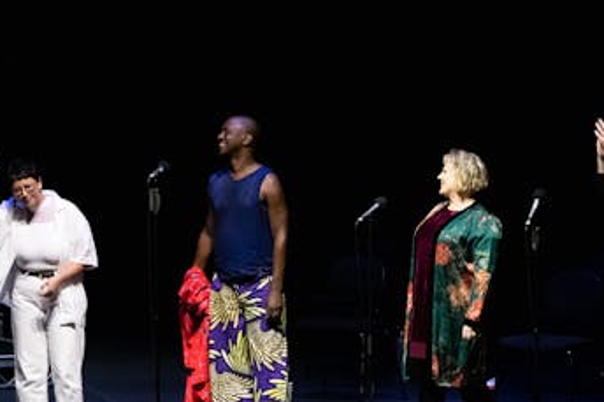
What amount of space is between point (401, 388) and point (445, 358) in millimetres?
6057

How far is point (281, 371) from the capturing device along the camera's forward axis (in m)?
17.1

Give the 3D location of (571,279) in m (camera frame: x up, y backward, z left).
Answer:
(-0.47, -21.44, -1.61)

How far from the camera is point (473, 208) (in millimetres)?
16423

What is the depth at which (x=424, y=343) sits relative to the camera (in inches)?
652

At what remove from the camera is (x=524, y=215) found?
92.6ft

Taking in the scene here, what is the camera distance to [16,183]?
55.3 ft

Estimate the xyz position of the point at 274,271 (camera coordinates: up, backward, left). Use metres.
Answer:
(-0.33, -16.82, 0.13)

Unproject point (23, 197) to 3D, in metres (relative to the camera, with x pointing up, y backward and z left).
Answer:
(0.02, -16.89, 1.31)

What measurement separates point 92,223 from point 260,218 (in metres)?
12.8

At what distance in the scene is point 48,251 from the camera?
1695 centimetres

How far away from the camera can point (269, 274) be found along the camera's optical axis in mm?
16998

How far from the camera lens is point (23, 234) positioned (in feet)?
55.5

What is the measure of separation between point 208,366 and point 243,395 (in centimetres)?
23

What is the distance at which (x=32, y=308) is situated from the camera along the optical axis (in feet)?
56.0
